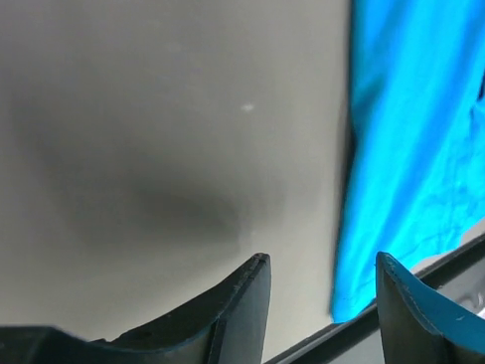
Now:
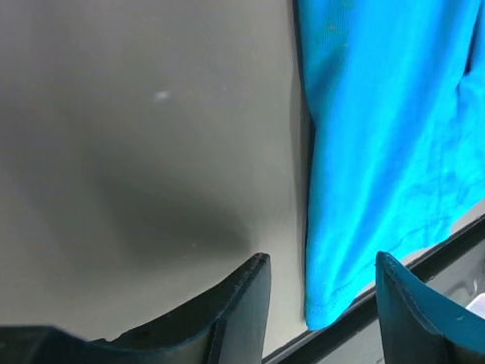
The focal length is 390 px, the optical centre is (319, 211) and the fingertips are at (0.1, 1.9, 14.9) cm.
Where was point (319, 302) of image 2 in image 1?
[346, 296]
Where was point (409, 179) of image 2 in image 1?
[427, 189]
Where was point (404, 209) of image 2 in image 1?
[422, 217]
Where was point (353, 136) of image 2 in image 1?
[385, 148]
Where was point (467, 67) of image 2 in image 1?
[480, 93]
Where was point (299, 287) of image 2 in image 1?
[328, 281]
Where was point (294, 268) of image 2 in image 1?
[325, 262]
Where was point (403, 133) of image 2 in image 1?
[424, 148]
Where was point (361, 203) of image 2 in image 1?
[386, 207]
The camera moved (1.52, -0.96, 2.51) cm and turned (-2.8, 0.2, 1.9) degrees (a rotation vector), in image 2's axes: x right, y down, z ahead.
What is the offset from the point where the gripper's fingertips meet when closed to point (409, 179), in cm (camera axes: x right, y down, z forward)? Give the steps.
In image 1: (427, 189)
Lens distortion: small
Corrected for the turn = (427, 189) rotated by (2.8, -0.2, -1.9) degrees = (425, 166)
Disparity in x = 425 − 409 = 16 px
Pixels from centre = 425 − 319 = 106 px
Depth = (focal length × move right − pixels from centre × move ahead) / disparity = (390 × 1.52 − 106 × 2.51) / 16 = (592.8 − 266.06) / 16 = 326.74 / 16 = 20.4 cm
Right of the camera = (x − centre x) × depth / focal length = (409 − 319) × 20.4 / 390 = 4.7 cm
Down from the camera = (y − centre y) × depth / focal length = (179 − 211) × 20.4 / 390 = -1.7 cm
From the fingertips = (right, down, depth) − fingertips = (4.7, -1.7, 20.4) − (0.1, 1.9, 14.9) = (4.6, -3.6, 5.5) cm
Between the fingers? no
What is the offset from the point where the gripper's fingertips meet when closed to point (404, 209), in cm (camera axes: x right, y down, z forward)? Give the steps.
In image 1: (422, 217)
Lens distortion: small
Corrected for the turn = (422, 217) rotated by (2.8, -0.2, -1.9) degrees = (420, 195)
Disparity in x = 420 − 404 = 16 px
Pixels from centre = 420 − 319 = 101 px
Depth = (focal length × move right − pixels from centre × move ahead) / disparity = (390 × 1.52 − 101 × 2.51) / 16 = (592.8 − 253.51) / 16 = 339.29 / 16 = 21.2 cm
Right of the camera = (x − centre x) × depth / focal length = (404 − 319) × 21.2 / 390 = 4.6 cm
Down from the camera = (y − centre y) × depth / focal length = (209 − 211) × 21.2 / 390 = -0.1 cm
From the fingertips = (right, down, depth) − fingertips = (4.6, -0.1, 21.2) − (0.1, 1.9, 14.9) = (4.5, -2.0, 6.3) cm
Between the fingers? no
